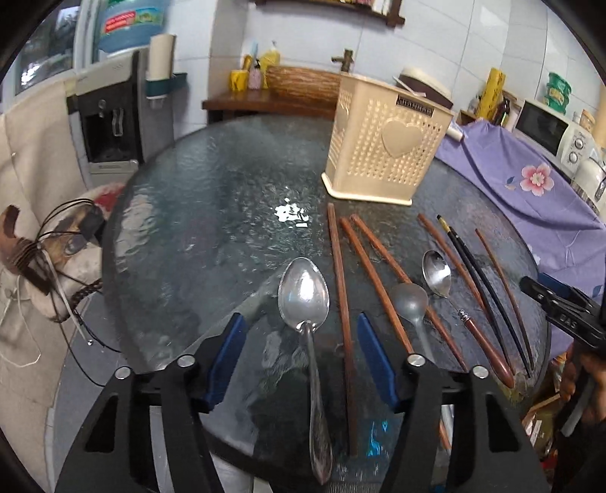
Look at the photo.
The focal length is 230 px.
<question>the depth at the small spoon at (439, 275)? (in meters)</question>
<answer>0.202m</answer>
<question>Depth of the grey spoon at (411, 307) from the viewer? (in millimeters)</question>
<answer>179mm</answer>
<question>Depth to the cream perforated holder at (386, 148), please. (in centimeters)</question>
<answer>24.2cm</answer>
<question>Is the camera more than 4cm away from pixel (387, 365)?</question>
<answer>Yep</answer>
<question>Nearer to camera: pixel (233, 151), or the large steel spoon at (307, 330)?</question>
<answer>The large steel spoon at (307, 330)</answer>
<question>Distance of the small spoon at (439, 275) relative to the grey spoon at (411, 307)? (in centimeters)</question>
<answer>5.5cm</answer>
